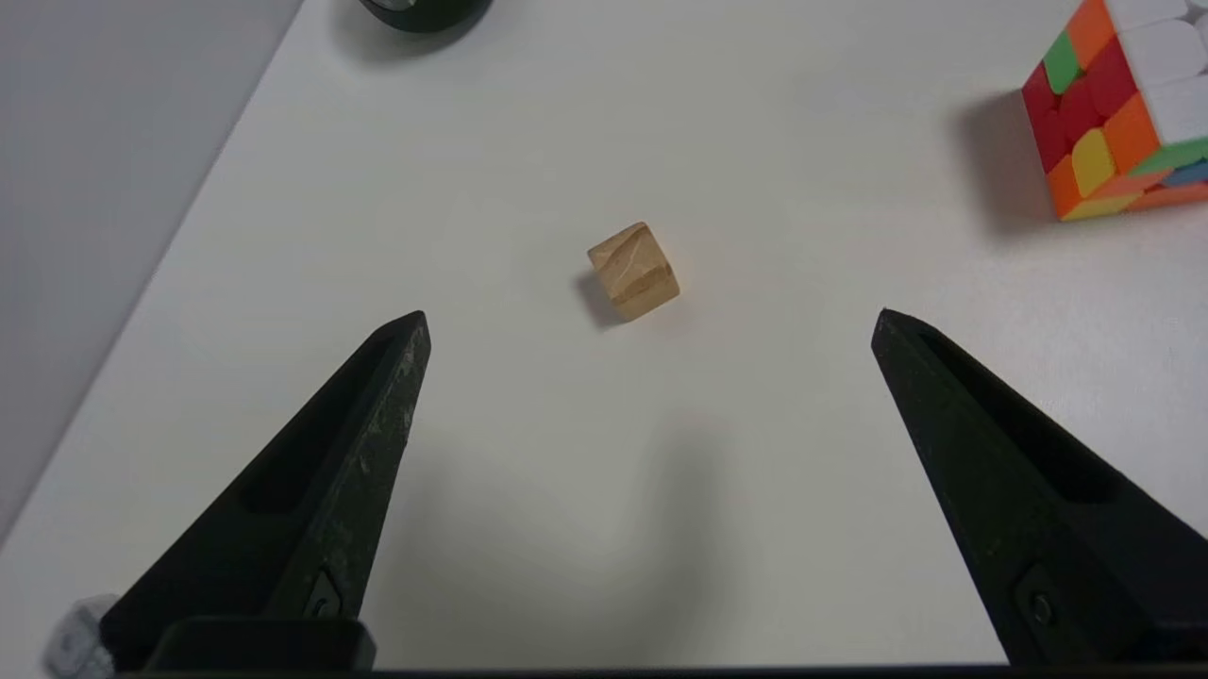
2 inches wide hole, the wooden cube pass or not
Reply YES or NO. YES
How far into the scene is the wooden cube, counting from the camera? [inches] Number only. 8.8
